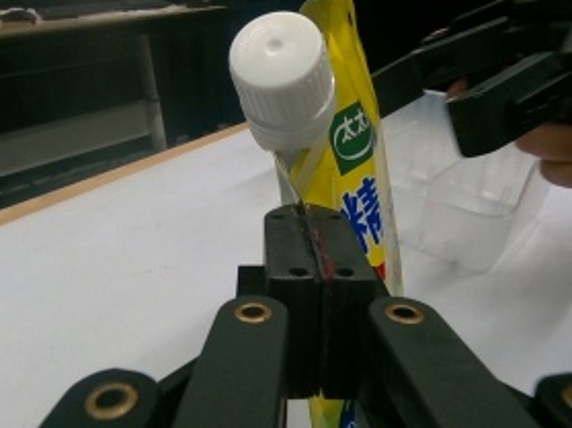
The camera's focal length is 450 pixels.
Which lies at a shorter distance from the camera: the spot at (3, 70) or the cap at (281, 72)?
the cap at (281, 72)
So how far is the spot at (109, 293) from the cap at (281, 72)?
10.9 inches
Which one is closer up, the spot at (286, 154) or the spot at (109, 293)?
the spot at (286, 154)
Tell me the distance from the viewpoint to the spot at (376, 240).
6.5 inches
